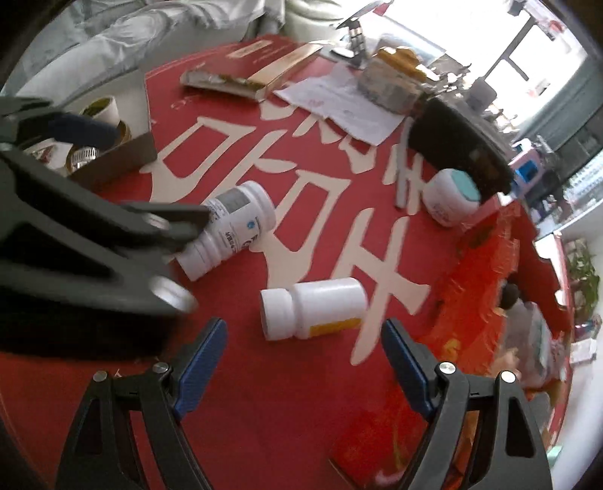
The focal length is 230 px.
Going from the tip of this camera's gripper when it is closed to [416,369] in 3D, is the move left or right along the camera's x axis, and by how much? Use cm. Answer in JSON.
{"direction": "right", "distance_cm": 4.1}

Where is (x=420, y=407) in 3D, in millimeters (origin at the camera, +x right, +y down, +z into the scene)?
(41, 53, 62)

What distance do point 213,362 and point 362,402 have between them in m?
0.117

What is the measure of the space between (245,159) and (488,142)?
11.70 inches

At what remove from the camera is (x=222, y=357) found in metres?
0.136

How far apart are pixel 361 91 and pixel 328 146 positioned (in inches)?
7.02

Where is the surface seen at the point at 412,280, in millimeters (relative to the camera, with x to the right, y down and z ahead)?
(99, 20, 195)

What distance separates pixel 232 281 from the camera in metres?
0.156

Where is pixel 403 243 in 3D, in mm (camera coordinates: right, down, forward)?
(94, -14, 207)

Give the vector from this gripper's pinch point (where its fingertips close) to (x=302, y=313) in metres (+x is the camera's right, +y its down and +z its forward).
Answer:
(-0.002, -0.006, -0.003)

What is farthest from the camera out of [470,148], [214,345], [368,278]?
[470,148]

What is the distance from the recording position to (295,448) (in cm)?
12.2

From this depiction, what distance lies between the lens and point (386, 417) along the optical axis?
126 millimetres

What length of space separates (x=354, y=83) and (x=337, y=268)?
33.9cm

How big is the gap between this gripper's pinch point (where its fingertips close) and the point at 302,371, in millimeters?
44

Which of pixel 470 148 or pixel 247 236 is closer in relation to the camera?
pixel 247 236

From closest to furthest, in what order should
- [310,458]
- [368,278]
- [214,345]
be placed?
[214,345] < [310,458] < [368,278]

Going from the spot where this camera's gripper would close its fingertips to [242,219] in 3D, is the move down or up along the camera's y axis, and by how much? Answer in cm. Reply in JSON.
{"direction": "up", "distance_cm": 5.9}

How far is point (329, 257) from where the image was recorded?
7.15 inches

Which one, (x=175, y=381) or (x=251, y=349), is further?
(x=251, y=349)

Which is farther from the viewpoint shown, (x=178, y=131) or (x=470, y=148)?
(x=470, y=148)

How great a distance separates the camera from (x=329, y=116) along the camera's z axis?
249 mm

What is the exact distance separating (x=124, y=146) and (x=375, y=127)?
0.291 metres

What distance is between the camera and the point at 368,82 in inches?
11.04

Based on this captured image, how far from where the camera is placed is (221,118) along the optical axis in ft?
0.693

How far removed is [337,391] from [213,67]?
38.7 centimetres

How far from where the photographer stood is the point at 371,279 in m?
0.184
